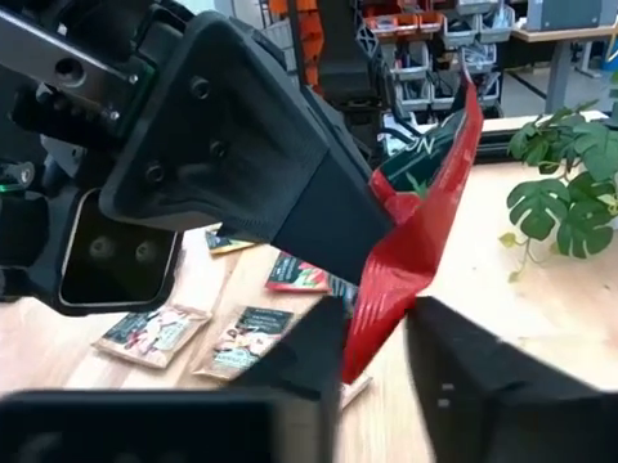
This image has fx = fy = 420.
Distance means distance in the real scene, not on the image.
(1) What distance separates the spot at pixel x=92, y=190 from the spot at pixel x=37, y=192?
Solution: 1.8 cm.
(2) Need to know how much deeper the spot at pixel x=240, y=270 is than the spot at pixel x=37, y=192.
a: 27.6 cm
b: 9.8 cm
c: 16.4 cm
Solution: a
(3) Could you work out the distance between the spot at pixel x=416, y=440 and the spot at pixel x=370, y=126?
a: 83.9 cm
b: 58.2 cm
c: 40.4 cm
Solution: c
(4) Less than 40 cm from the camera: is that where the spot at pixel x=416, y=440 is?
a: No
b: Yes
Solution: b
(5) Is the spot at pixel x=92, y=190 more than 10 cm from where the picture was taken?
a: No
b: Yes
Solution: b
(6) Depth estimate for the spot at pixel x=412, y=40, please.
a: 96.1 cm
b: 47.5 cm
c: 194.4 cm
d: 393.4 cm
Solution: c
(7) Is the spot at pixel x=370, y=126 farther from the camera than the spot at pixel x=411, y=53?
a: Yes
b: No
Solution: b
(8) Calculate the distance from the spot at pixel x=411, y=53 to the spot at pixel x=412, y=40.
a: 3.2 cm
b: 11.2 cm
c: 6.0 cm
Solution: c
